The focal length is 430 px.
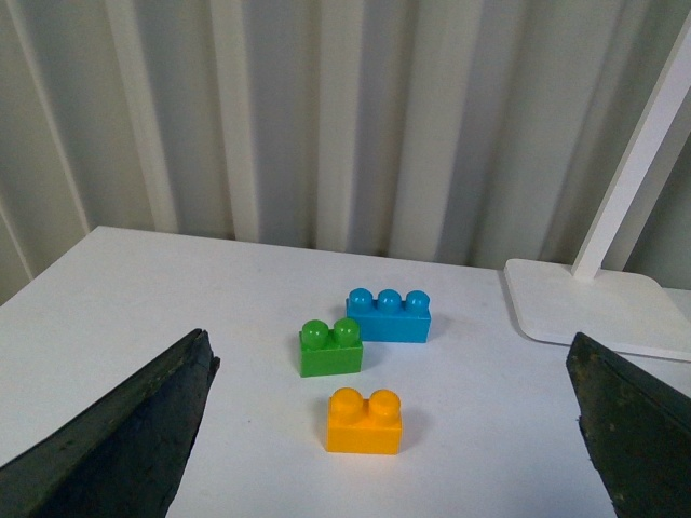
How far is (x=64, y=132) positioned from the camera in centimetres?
66.0

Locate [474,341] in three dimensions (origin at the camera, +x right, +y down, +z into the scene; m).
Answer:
(0.157, 0.092, 0.518)

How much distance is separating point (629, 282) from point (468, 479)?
0.433m

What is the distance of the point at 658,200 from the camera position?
642 millimetres

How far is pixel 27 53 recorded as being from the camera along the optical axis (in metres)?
0.590

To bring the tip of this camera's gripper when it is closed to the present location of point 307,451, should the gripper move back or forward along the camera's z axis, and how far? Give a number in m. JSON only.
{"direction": "forward", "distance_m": 0.279}

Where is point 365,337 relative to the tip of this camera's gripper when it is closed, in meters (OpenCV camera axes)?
(0.016, 0.062, 0.397)

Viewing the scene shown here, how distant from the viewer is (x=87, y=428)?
0.220 feet

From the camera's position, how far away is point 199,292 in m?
0.566

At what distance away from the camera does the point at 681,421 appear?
7.0 centimetres

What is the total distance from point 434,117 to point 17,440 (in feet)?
1.895

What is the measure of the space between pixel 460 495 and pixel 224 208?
1.840 feet

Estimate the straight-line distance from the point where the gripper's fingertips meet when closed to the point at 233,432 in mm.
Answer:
338

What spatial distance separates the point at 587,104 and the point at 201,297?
559mm

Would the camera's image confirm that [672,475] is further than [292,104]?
No

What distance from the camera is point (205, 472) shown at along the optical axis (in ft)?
1.180

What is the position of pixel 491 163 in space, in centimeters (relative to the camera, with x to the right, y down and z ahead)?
(22.2, -15.3, 64.6)

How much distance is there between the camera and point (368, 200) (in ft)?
2.246

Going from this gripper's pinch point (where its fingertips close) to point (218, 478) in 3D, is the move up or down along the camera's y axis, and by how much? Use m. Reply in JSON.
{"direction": "down", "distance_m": 0.156}

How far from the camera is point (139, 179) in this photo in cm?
71.2

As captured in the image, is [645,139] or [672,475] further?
[645,139]

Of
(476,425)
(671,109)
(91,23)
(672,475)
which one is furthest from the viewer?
(91,23)

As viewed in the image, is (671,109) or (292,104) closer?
(671,109)

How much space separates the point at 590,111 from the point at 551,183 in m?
0.104

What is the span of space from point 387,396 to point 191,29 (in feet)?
1.767

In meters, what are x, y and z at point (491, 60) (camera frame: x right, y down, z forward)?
(0.193, -0.268, 0.561)

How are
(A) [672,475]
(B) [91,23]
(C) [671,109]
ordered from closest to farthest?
1. (A) [672,475]
2. (C) [671,109]
3. (B) [91,23]
